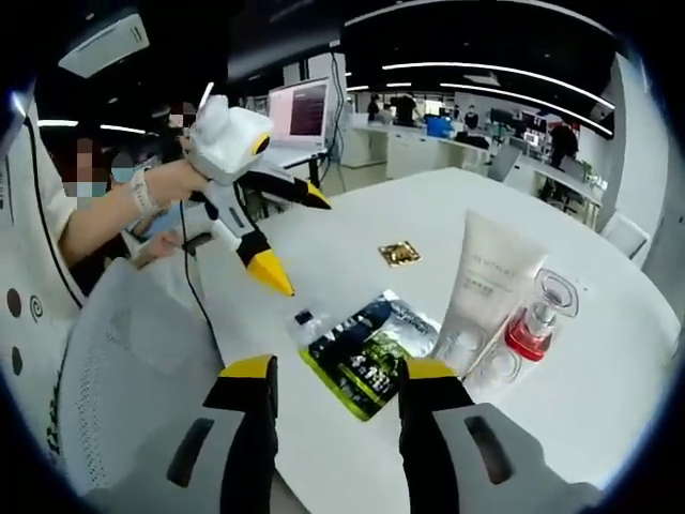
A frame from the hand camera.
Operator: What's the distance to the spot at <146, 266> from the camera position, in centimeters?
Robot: 57.4 centimeters
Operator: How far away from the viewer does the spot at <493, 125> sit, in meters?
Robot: 3.368 meters
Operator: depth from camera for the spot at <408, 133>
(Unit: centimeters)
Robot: 247.6 centimeters
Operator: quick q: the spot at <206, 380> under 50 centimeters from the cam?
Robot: yes
